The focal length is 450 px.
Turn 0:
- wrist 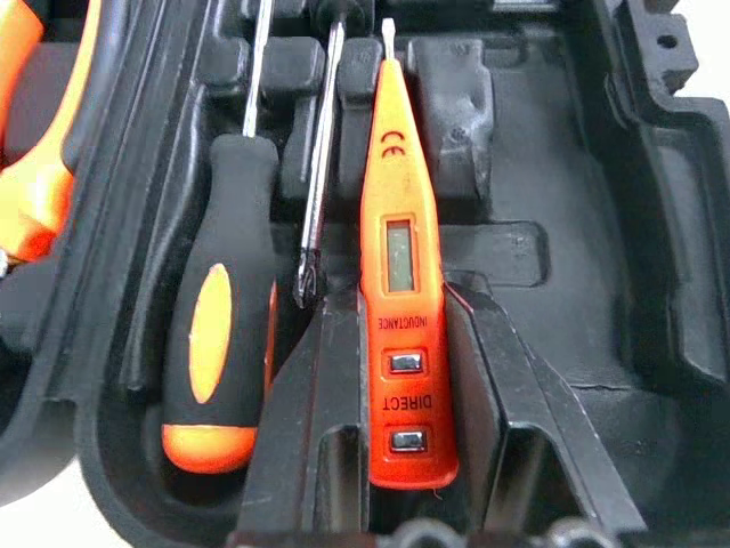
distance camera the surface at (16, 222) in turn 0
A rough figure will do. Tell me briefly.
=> Depth: 11 cm.
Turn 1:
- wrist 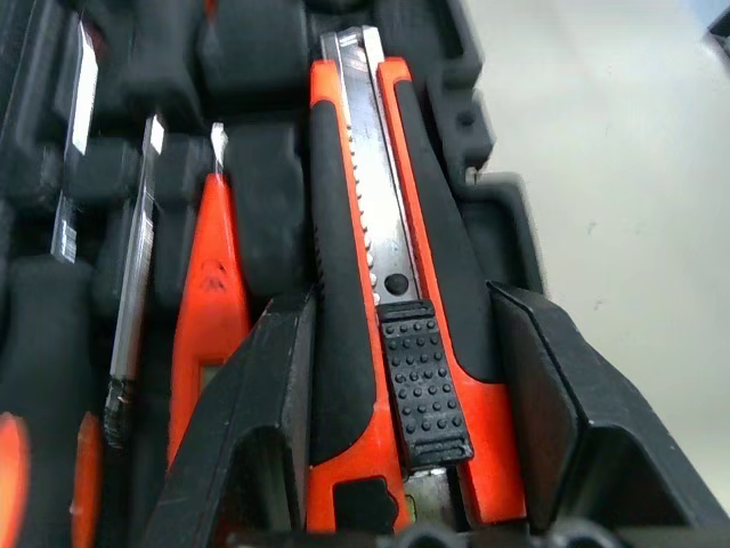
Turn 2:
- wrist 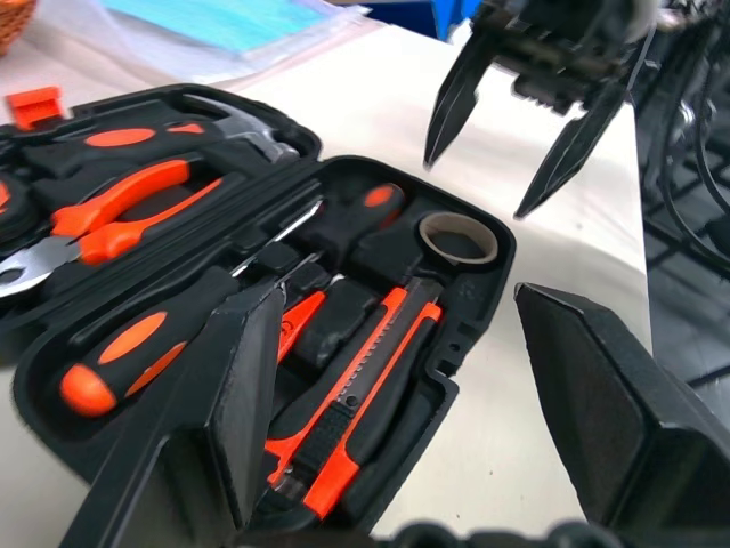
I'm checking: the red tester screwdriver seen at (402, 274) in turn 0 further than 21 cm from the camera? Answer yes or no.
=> No
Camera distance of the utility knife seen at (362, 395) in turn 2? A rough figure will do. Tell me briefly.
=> About 18 cm from the camera.
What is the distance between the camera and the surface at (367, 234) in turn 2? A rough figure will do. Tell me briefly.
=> 26 cm or so.
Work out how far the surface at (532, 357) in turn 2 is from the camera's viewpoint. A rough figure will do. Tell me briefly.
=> Looks like 10 cm.
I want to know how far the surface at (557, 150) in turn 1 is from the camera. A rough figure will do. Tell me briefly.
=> 14 cm, roughly.
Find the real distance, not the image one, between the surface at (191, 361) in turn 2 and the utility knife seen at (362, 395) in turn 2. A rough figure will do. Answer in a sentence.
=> It's about 12 cm.
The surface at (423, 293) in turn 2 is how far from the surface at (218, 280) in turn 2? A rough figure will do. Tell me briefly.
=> Best guess: 10 cm.
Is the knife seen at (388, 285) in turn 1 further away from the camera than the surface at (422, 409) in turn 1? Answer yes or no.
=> Yes
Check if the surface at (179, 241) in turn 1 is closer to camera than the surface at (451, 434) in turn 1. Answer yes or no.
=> No
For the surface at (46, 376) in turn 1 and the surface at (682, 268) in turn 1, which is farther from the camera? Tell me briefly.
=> The surface at (682, 268) in turn 1.
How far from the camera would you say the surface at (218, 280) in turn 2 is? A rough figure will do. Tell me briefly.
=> Depth: 20 cm.
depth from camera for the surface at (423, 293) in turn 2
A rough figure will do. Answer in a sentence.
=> The depth is 23 cm.
